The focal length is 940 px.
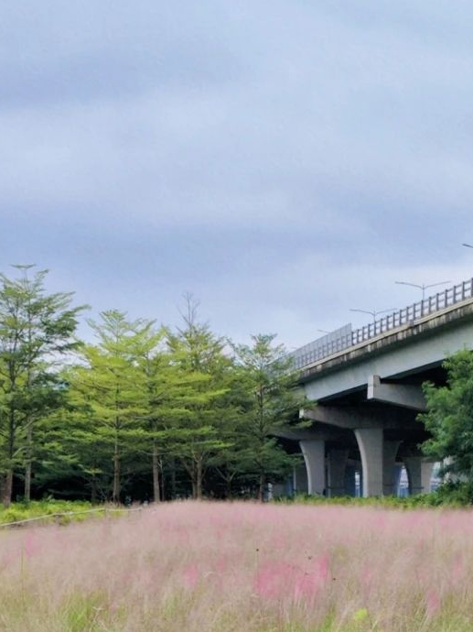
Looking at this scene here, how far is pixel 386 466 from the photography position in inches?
2491

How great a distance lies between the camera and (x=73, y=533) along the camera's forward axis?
42.1 ft

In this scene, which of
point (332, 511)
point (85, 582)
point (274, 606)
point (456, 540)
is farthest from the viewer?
point (332, 511)

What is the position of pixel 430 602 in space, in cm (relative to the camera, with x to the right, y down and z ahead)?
(135, 198, 627)

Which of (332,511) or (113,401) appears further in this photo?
(113,401)

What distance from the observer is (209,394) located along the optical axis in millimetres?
51029

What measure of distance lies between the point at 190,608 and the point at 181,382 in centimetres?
4548

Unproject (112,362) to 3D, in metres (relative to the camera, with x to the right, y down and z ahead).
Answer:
(-6.65, 2.63, 51.93)

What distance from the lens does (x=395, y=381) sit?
52755 millimetres

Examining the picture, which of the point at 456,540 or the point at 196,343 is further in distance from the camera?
the point at 196,343

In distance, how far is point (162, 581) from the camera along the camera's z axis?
770 cm

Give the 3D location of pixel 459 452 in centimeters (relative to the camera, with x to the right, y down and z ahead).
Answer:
(946, 571, 3896)

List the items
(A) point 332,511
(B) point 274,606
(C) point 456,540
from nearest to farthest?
(B) point 274,606 < (C) point 456,540 < (A) point 332,511

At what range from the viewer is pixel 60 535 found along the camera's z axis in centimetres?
1259

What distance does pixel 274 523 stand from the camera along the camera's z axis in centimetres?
1456

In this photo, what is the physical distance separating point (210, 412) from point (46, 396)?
1115 centimetres

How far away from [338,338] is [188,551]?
168 feet

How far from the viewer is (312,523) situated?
14.1 metres

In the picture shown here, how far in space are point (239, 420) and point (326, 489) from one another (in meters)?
21.1

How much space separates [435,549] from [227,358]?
48297mm

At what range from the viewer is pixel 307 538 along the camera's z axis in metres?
11.5

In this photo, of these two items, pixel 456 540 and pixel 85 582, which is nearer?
pixel 85 582

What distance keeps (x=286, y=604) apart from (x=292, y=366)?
2175 inches
